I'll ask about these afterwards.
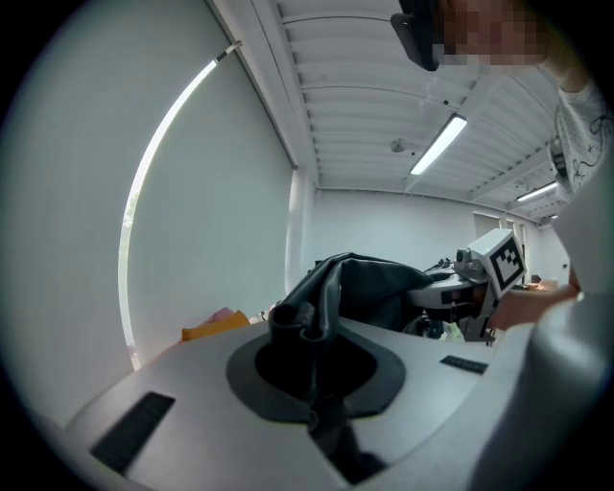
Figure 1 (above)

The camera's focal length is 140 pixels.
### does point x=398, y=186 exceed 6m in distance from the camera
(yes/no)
No

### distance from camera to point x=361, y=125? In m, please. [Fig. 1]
Roughly 1.52m.

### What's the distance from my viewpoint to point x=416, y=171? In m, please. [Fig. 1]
Estimated at 1.73m.

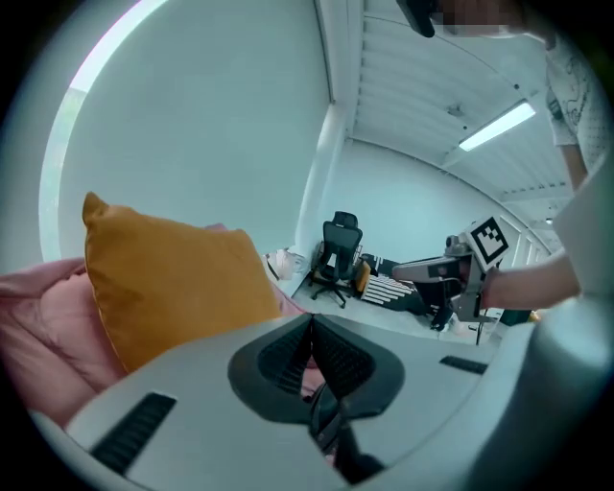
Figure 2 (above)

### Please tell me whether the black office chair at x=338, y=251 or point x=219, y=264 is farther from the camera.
The black office chair at x=338, y=251, it's more distant.

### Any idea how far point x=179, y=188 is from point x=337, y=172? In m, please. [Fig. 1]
Around 2.76m.

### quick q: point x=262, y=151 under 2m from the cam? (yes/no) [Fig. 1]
Yes

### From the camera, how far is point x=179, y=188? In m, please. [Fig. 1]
That's 0.50m.

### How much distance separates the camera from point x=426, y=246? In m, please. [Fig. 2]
The depth is 2.30m.

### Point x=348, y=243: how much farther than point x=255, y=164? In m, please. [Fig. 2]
It's 0.99m farther away.

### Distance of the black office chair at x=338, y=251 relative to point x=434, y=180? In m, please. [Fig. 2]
Approximately 2.48m.

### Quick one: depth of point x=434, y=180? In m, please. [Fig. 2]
About 2.11m from the camera.

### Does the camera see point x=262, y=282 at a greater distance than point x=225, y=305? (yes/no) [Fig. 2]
Yes

